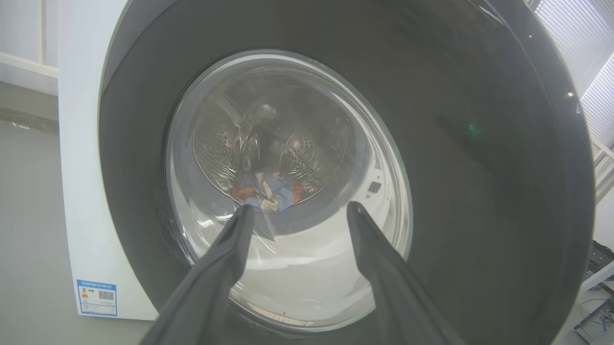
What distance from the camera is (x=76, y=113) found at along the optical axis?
0.281m

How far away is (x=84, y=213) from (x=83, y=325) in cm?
29.9

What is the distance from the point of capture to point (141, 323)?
0.488m

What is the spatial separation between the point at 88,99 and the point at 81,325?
1.599ft

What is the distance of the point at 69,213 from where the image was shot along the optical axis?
0.341 metres

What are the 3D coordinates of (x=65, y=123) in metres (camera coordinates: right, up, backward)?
(-0.313, 0.056, -0.284)

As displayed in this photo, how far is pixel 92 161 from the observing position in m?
0.312

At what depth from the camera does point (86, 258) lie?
38.5 cm

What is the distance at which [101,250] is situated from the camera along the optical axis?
383mm

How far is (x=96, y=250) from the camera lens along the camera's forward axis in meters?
0.381

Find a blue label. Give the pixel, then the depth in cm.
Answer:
(97, 296), 43.2 cm

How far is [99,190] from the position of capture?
333mm

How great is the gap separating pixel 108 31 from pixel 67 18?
0.043m

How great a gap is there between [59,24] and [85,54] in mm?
38

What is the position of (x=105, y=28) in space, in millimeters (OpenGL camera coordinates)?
(-224, 154, -244)
